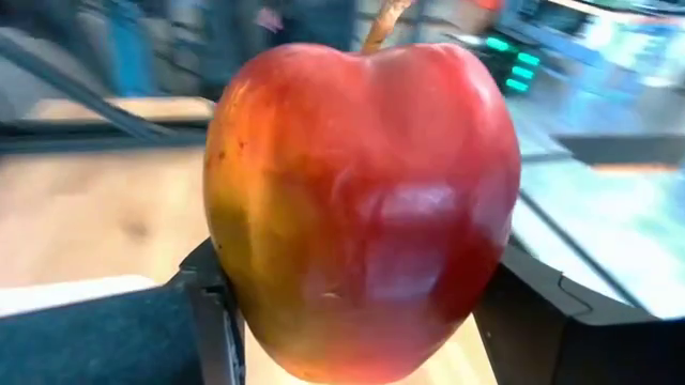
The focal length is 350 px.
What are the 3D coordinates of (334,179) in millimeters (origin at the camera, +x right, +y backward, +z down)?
(-1, -67, -3)

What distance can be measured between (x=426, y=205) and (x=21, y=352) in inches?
2.44

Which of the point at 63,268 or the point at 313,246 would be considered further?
the point at 63,268

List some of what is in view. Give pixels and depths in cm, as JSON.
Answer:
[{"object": "apple", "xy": [359, 209], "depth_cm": 6.8}]

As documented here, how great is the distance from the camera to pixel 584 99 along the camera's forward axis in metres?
3.35

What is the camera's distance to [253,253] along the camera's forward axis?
0.248ft

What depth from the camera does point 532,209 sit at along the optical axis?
2.00 meters

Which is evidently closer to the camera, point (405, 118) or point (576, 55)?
point (405, 118)

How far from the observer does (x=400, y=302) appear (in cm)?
8.0

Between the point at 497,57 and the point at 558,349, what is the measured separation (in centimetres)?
417.6

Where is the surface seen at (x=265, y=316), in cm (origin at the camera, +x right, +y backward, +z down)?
(-1.8, -8.3, 2.9)

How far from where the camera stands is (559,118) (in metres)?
3.10

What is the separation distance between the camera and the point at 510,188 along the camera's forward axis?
0.259 feet

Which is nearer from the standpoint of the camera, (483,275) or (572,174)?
(483,275)

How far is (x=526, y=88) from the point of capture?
3526mm

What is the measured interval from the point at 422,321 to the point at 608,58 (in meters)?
4.29

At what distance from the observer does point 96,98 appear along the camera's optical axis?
0.53 metres

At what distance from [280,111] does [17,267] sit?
1.634ft
